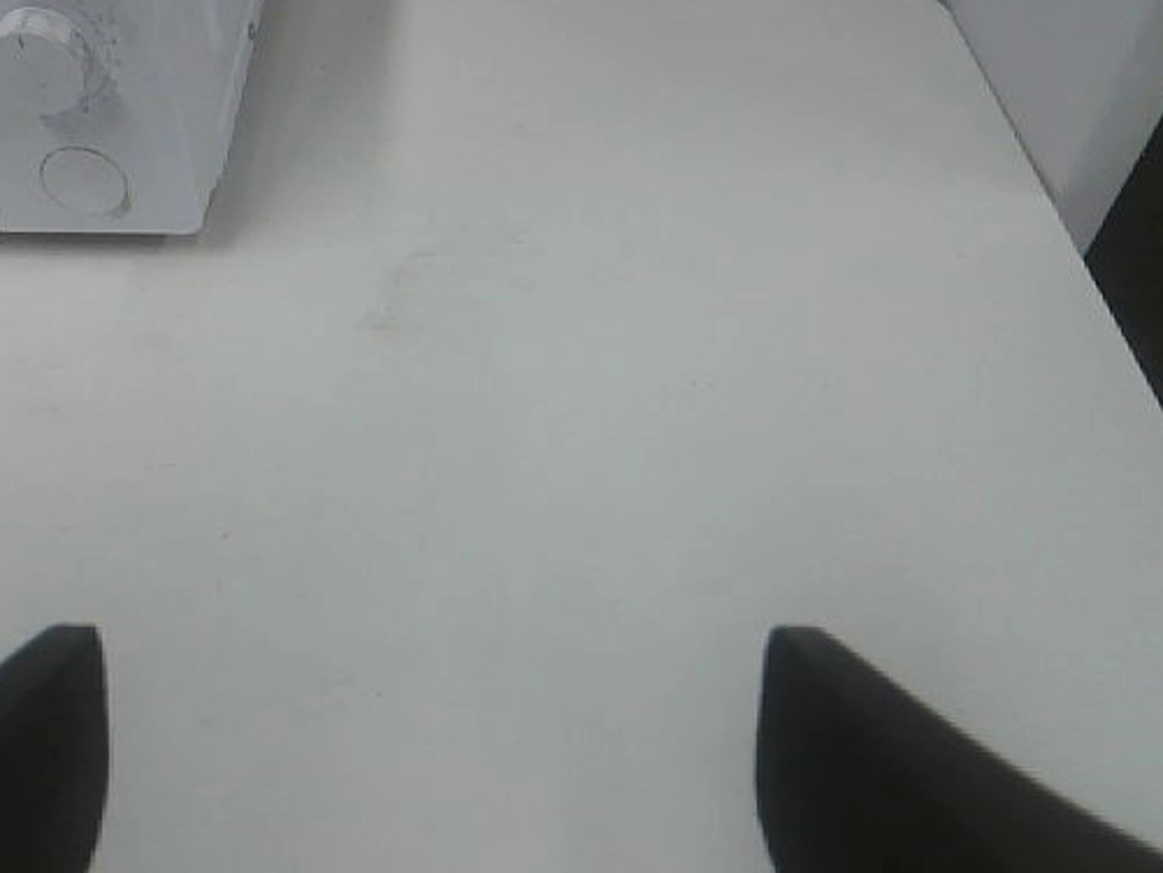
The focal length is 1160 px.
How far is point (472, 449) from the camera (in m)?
0.45
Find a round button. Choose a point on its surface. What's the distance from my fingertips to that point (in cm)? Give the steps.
Where the fingertips would meet: pixel (438, 706), depth ≈ 12.0 cm
Round button: pixel (82, 179), depth ≈ 49.7 cm
Ahead = object depth − fingertip depth = 49.7 − 12.0 = 37.7 cm
Right of the fingertips ≈ -15.1 cm
Down from the fingertips ≈ -12.7 cm
Total distance = √(ahead² + right² + down²) = √(37.7² + (-15.1)² + (-12.7)²) = 42.6 cm
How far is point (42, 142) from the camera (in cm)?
48.3
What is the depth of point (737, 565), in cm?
41.4
